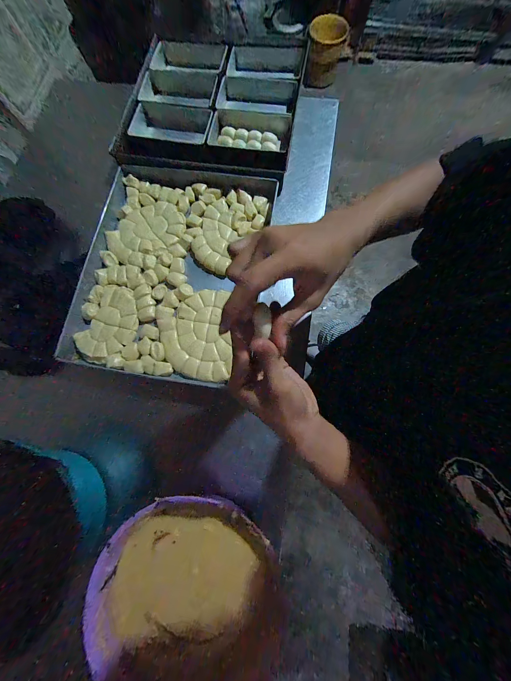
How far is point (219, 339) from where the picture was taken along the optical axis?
52.4cm

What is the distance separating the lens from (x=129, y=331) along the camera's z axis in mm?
543

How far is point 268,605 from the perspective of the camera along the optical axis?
0.872 ft

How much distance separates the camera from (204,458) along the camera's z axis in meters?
0.411

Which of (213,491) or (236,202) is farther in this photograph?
(236,202)

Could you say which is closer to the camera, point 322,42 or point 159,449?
point 159,449

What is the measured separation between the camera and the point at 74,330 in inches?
21.09

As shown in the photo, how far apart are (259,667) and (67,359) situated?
56.4 cm

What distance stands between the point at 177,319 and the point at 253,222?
0.306 m

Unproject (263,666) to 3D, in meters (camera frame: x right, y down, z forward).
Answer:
(0.007, 0.284, 0.206)

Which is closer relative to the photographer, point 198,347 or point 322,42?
point 198,347

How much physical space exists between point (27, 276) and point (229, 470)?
604 mm

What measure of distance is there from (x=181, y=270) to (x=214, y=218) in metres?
0.160

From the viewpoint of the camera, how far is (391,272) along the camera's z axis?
16.68 inches

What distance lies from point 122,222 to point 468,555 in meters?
0.846

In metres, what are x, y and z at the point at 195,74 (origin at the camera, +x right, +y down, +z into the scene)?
(-0.181, -0.801, 0.712)

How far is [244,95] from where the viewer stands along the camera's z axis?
27.13 inches

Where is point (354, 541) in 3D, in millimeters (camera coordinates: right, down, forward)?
(133, 270, 318)

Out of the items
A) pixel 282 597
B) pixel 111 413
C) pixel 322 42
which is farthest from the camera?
pixel 322 42

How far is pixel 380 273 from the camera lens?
433mm

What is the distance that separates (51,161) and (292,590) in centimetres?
95.1

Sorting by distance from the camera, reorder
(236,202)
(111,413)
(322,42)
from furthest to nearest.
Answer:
(322,42)
(236,202)
(111,413)

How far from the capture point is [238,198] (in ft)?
1.959
